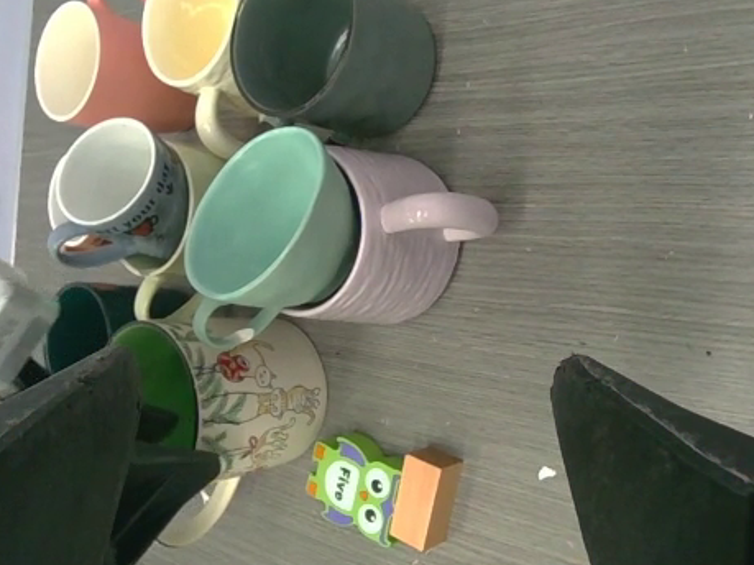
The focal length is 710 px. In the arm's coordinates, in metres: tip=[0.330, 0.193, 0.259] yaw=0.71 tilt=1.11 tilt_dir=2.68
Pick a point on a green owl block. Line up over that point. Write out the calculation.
Green owl block: at (354, 483)
Going straight down, the gripper lands at: (660, 358)
Offset right in the image ≈ -0.176 m
Offset up in the image ≈ -0.076 m
Image right, in the arm's axes = (cos(yaw), sin(yaw)) = (cos(0.71), sin(0.71)) = (0.758, 0.652)
Image up, in the arm's axes = (-sin(yaw), cos(yaw)) = (-0.652, 0.758)
Move = offset right · image right + offset up · image up = -0.176 · (0.758, 0.652) + (-0.076) · (-0.652, 0.758) = (-0.084, -0.172) m
Target = tip + move = (0.330, 0.193) + (-0.084, -0.172) = (0.246, 0.021) m
Distance to move = √((-0.084)² + (-0.172)²) = 0.191 m
Already lined up (within 0.02 m)? 0.191 ≥ 0.02, so no
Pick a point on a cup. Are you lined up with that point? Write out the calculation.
Cup: at (97, 84)
Going straight down, the gripper lands at: (660, 358)
Offset right in the image ≈ -0.315 m
Offset up in the image ≈ 0.177 m
Image right, in the arm's axes = (cos(yaw), sin(yaw)) = (cos(0.71), sin(0.71)) = (0.758, 0.652)
Image up, in the arm's axes = (-sin(yaw), cos(yaw)) = (-0.652, 0.758)
Move = offset right · image right + offset up · image up = -0.315 · (0.758, 0.652) + 0.177 · (-0.652, 0.758) = (-0.354, -0.071) m
Target = tip + move = (0.330, 0.193) + (-0.354, -0.071) = (-0.024, 0.122) m
Distance to move = √((-0.354)² + (-0.071)²) = 0.361 m
Lined up (within 0.02 m)? 0.361 ≥ 0.02, so no
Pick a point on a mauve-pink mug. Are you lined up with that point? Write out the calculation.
Mauve-pink mug: at (421, 217)
Going straight down, the gripper lands at: (660, 358)
Offset right in the image ≈ -0.086 m
Offset up in the image ≈ 0.067 m
Image right, in the arm's axes = (cos(yaw), sin(yaw)) = (cos(0.71), sin(0.71)) = (0.758, 0.652)
Image up, in the arm's axes = (-sin(yaw), cos(yaw)) = (-0.652, 0.758)
Move = offset right · image right + offset up · image up = -0.086 · (0.758, 0.652) + 0.067 · (-0.652, 0.758) = (-0.109, -0.005) m
Target = tip + move = (0.330, 0.193) + (-0.109, -0.005) = (0.221, 0.188) m
Distance to move = √((-0.109)² + (-0.005)²) = 0.109 m
Lined up (within 0.02 m)? 0.109 ≥ 0.02, so no
